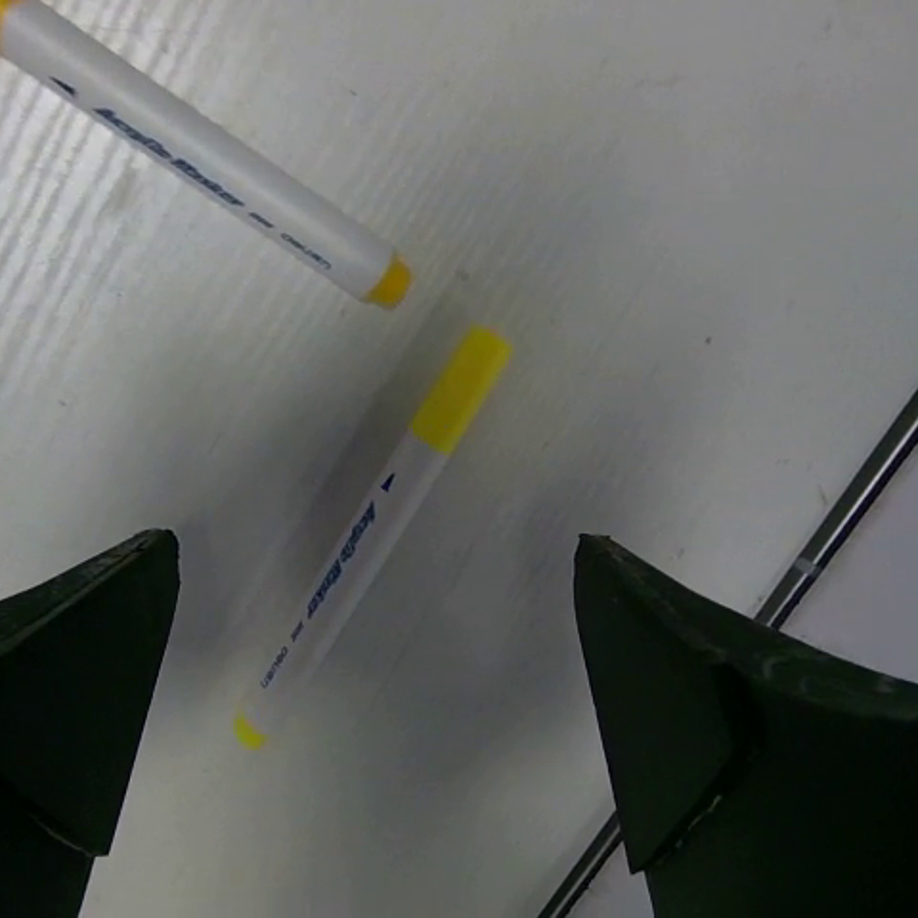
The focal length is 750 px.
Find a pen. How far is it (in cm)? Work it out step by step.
Location: (27, 33)
Opposite edges: (156, 160), (192, 108)
Apparent size = sqrt((192 - 156)**2 + (160 - 108)**2) = 63 px
Physical size ~ 1.3 cm
Distance from the camera = focal length * physical size / apparent size = 750 * 1.3 / 63 = 15.5 cm
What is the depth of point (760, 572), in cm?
22.1
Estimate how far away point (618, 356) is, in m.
0.193
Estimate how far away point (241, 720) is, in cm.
20.0
